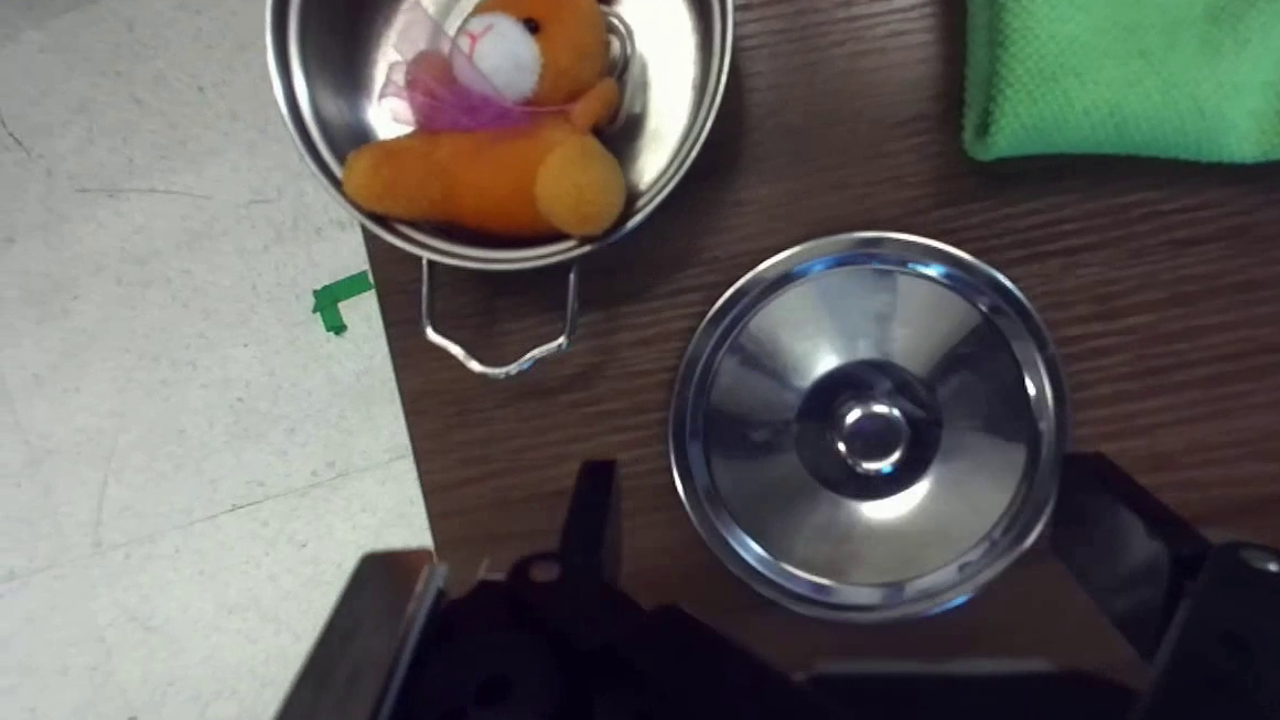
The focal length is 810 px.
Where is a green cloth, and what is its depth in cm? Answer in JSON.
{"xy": [1217, 81], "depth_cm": 17.3}
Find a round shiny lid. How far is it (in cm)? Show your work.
Position in the image: (869, 400)
Endpoints: (671, 426), (1066, 426)
Size in pixels = 1066 − 671 = 395 px
Real size ≈ 9.8 cm
Depth = focal length × real size / size in pixels = 810 × 9.8 / 395 = 20.1 cm
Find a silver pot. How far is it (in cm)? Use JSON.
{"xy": [331, 34], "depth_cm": 18.7}
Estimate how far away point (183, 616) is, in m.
1.028
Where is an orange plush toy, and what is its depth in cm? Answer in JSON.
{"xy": [502, 169], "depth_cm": 17.5}
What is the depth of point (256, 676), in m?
1.031
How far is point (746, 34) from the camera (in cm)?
19.9
